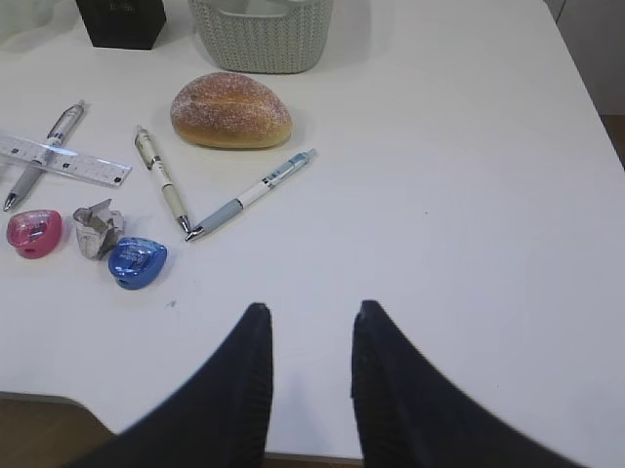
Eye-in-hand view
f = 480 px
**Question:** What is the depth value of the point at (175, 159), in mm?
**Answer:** 459 mm.

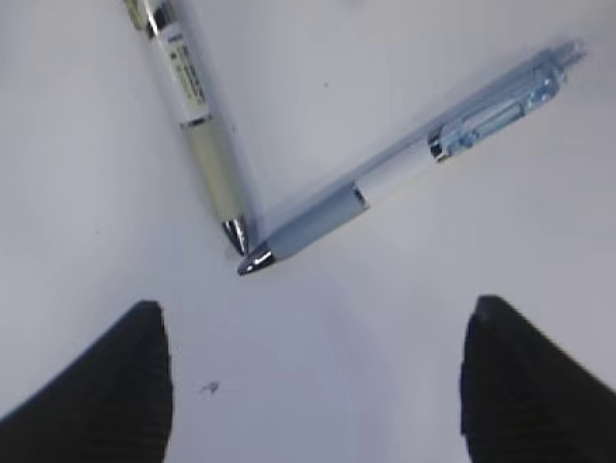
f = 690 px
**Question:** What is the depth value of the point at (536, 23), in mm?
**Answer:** 237 mm.

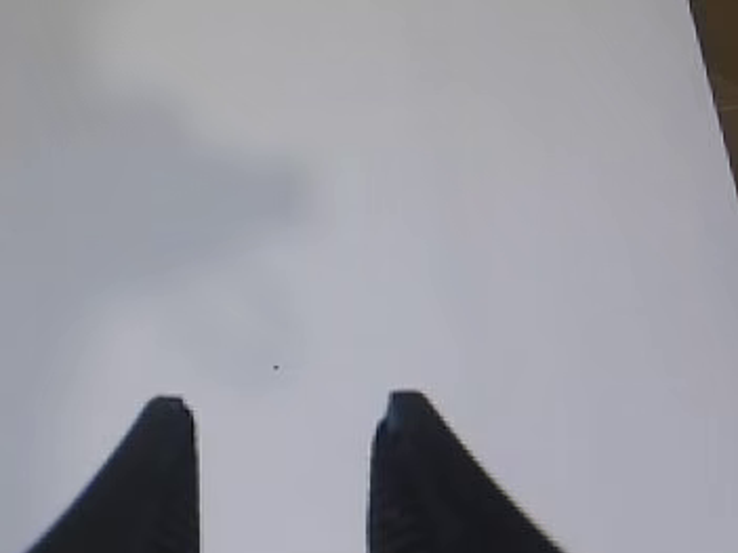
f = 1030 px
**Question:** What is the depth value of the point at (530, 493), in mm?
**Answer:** 387 mm.

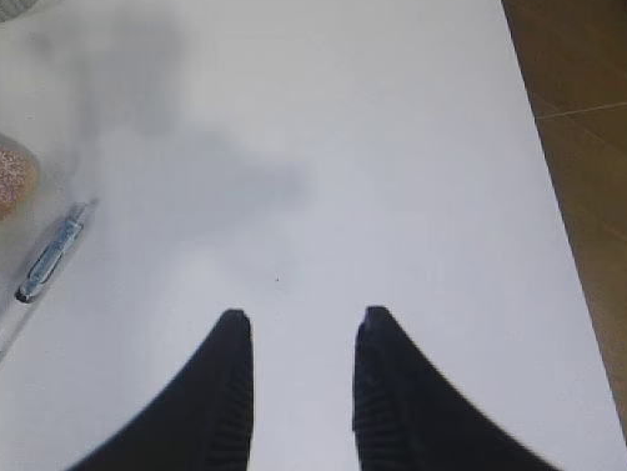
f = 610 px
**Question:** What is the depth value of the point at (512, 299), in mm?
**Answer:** 392 mm.

